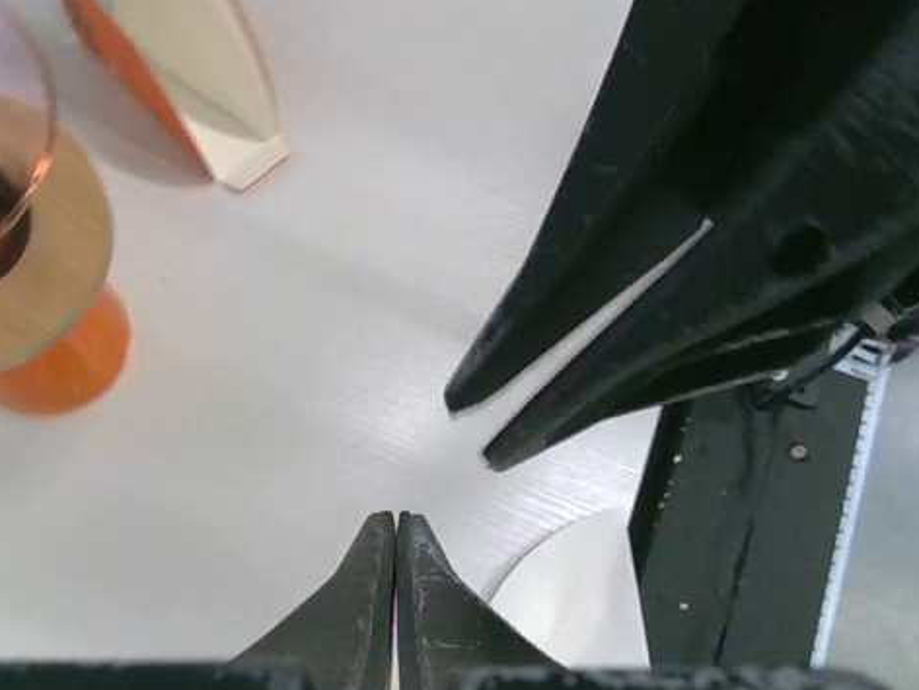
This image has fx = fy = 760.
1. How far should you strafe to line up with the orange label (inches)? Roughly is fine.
left by 7 in
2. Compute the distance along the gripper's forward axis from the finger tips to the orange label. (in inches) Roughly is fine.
14 in
